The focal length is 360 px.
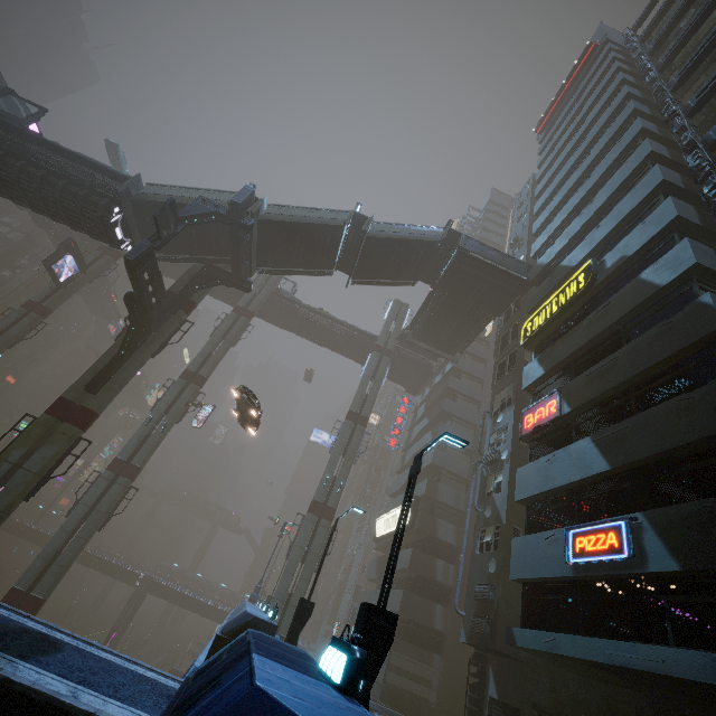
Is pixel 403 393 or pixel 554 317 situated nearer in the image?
pixel 554 317

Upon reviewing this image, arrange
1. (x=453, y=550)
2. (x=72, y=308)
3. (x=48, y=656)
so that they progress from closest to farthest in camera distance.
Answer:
(x=48, y=656) < (x=453, y=550) < (x=72, y=308)

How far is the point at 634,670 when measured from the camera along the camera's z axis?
27.6 ft

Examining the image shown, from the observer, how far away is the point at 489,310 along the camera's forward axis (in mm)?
29500

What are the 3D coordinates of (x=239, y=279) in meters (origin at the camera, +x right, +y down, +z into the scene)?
(-8.43, -5.64, 25.58)

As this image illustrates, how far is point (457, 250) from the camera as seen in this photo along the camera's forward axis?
25.6 meters

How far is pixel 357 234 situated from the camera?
2553cm

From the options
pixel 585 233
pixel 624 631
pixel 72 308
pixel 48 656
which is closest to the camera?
pixel 48 656

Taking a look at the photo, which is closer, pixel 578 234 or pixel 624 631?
pixel 624 631

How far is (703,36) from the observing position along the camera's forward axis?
22.5m

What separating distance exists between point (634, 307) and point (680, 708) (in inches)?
473

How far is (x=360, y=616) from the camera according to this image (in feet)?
20.8

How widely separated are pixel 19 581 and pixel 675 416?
35.1m

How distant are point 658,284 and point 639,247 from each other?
9.17 ft

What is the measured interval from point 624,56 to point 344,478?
1662 inches

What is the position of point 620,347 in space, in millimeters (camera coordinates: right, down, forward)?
(10048, -407, 13711)

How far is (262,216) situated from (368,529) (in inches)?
1931

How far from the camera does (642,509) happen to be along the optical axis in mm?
10086

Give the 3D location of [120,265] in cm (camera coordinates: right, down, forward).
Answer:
(-4931, -1914, 7425)

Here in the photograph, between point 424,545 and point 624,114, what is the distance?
3323 cm

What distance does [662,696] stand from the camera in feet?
32.5

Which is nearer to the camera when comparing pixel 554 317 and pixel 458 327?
pixel 554 317

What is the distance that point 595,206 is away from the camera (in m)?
19.7
